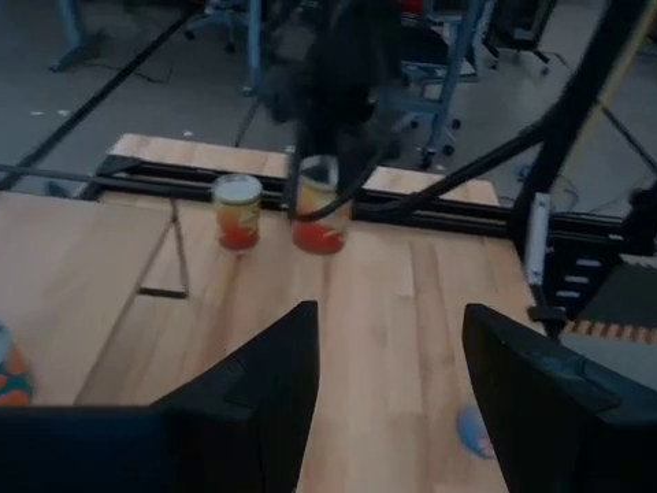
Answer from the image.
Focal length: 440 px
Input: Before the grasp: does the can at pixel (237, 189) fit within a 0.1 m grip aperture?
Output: yes
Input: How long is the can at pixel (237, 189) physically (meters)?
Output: about 0.116 m
